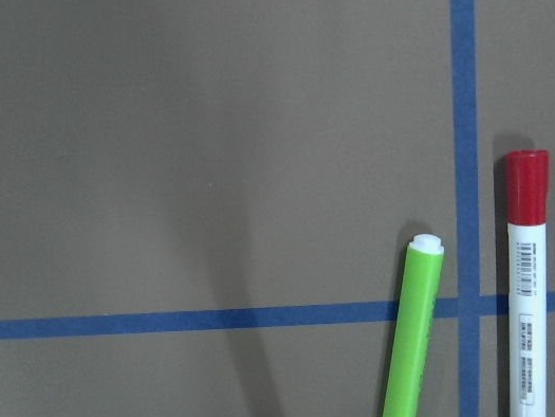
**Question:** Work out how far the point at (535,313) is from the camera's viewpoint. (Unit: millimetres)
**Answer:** 214 mm

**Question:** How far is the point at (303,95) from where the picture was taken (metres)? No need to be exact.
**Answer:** 0.21 m

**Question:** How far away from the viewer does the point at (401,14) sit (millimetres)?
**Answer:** 204 mm

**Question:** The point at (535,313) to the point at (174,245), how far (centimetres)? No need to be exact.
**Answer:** 16 cm

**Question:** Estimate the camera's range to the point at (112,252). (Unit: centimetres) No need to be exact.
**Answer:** 23 cm

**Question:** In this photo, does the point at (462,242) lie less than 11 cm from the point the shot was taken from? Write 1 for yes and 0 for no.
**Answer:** 0

